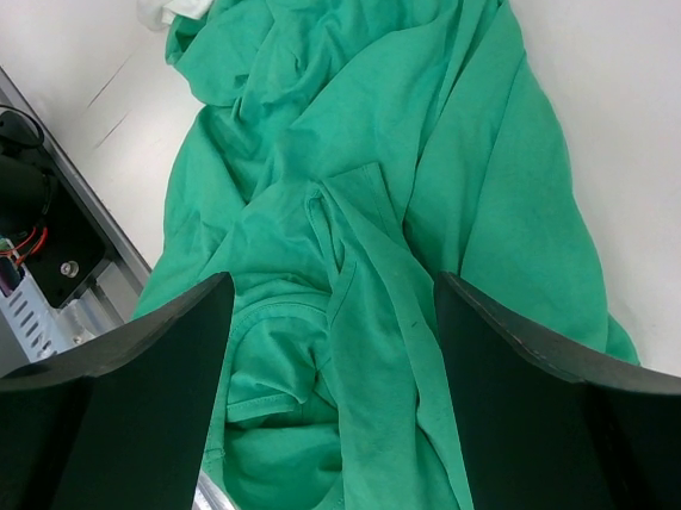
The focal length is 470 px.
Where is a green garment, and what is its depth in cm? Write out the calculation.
Pixel: (375, 144)
Edge pixels: (141, 301), (566, 160)
Size in pixels = sqrt((566 - 141)^2 + (301 - 160)^2) = 448 px
Physical size ≈ 29.3 cm
Depth = focal length * physical size / size in pixels = 470 * 29.3 / 448 = 30.7 cm
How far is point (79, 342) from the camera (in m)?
0.36
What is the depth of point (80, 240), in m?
0.37
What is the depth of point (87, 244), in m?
0.37
